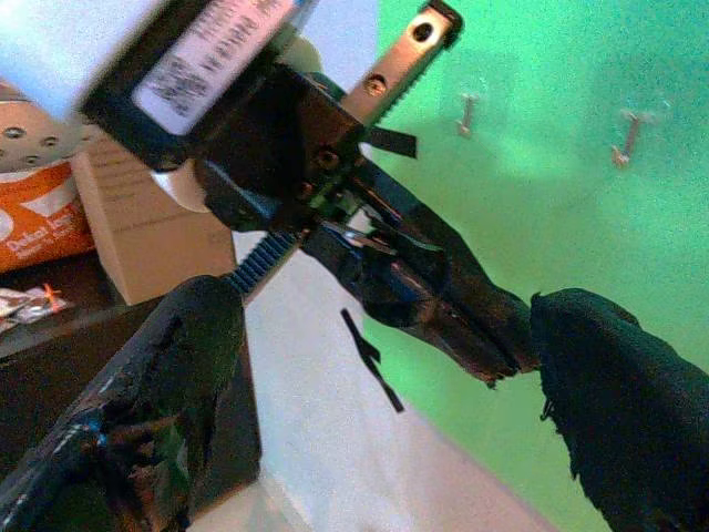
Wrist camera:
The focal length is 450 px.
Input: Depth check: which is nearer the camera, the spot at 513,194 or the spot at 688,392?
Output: The spot at 688,392
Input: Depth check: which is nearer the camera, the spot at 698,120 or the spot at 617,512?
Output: The spot at 617,512
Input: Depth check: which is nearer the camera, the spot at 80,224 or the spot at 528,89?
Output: The spot at 528,89
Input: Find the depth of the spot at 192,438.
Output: Roughly 6.8 cm
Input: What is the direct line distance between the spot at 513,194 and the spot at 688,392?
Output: Roughly 24.4 cm
